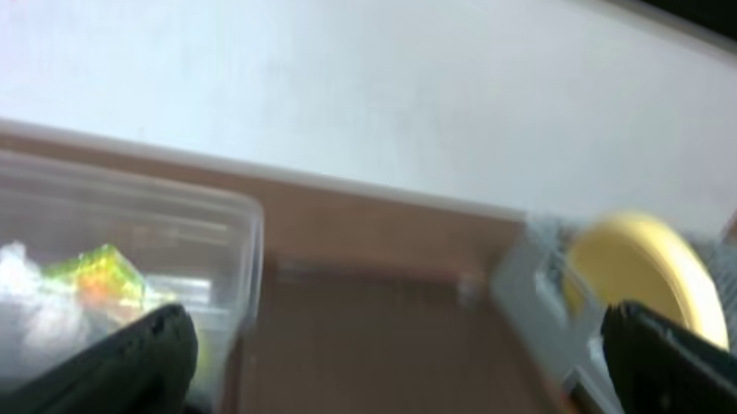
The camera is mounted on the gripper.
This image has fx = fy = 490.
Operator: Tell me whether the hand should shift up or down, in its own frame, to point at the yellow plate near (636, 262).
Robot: Down.
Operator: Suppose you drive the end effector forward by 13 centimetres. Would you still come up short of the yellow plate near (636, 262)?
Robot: Yes.
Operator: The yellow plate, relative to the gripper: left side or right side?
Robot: right
